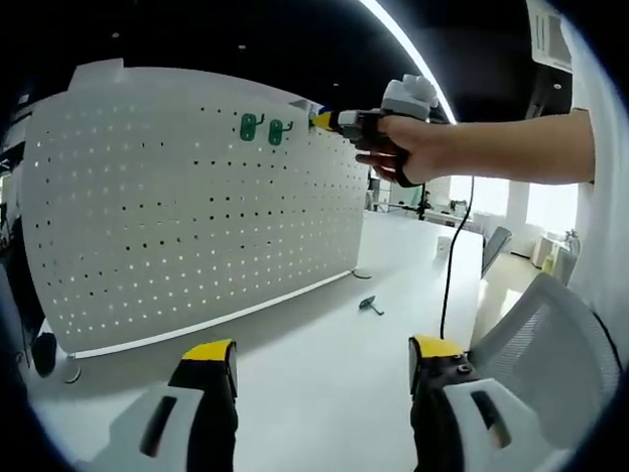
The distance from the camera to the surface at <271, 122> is 31 centimetres.
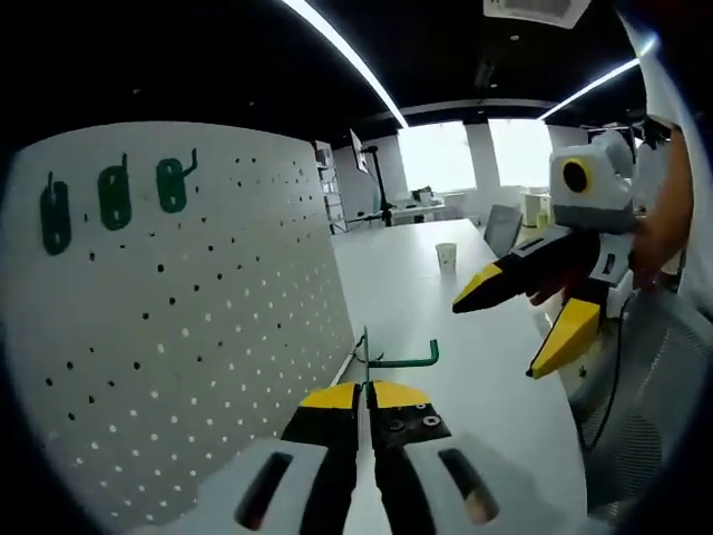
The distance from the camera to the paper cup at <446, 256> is 71 centimetres.
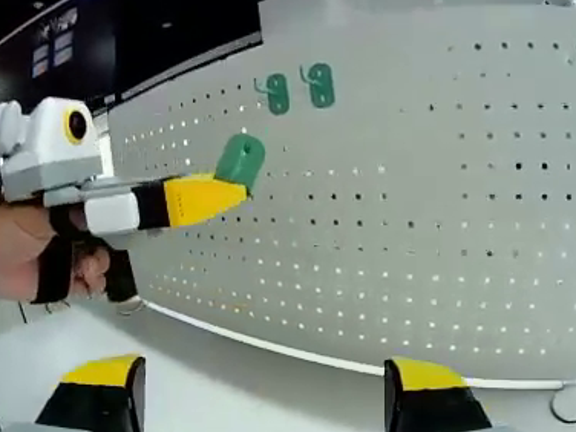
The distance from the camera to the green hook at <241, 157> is 19 centimetres.
